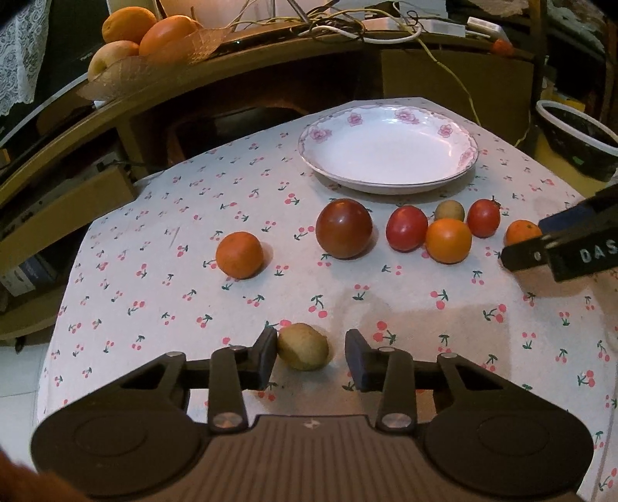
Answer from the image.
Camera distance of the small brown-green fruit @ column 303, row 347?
147 mm
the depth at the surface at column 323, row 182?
276 mm
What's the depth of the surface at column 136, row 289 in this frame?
223 mm
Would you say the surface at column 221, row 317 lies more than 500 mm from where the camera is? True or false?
False
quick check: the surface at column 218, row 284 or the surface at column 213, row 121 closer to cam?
The surface at column 218, row 284
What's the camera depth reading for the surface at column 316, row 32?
349 mm
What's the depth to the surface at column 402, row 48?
348 mm
